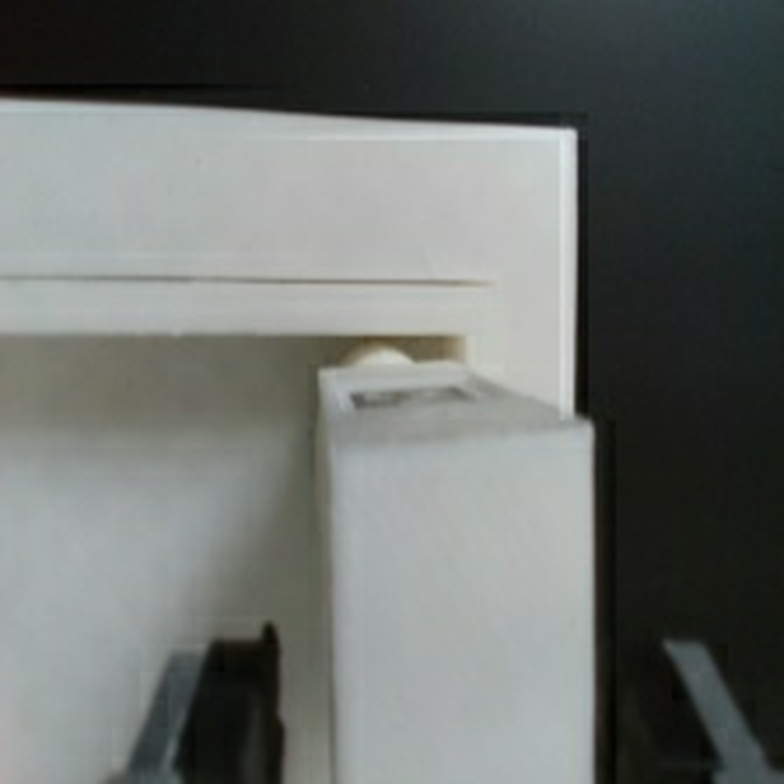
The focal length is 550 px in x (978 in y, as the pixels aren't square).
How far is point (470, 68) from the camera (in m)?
0.154
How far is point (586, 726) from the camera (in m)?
0.065
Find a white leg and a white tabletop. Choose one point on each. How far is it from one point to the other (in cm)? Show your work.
White leg: at (456, 579), depth ≈ 6.2 cm
White tabletop: at (211, 421), depth ≈ 14.5 cm
Gap in the image plane ≈ 5.6 cm
Depth gap = 14.5 - 6.2 = 8.3 cm
Distance = √(gap in the image plane² + depth gap²) = √(5.6² + 8.3²) = 10.0 cm
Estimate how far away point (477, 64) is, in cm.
15.4
